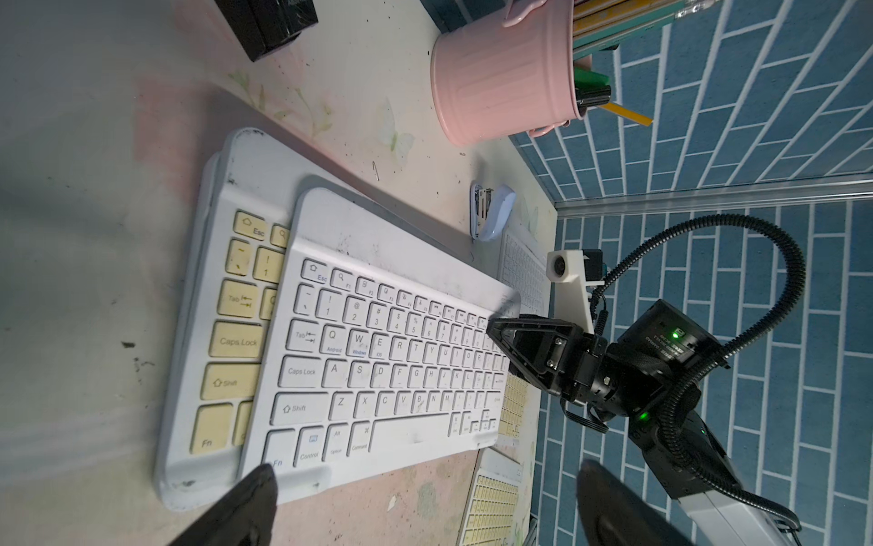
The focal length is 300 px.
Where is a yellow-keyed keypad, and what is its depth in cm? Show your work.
Position in the image: (231, 340)
Opposite edges: (235, 357), (238, 323)
Span in pixels = sqrt((238 - 235)^2 + (357 - 323)^2) = 34 px
Actual span: about 1.4 cm
Depth = focal length * actual span / span in pixels = 300 * 1.4 / 34 = 12.4 cm
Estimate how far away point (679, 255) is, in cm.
63.5
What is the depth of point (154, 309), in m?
0.125
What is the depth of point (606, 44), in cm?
21.5
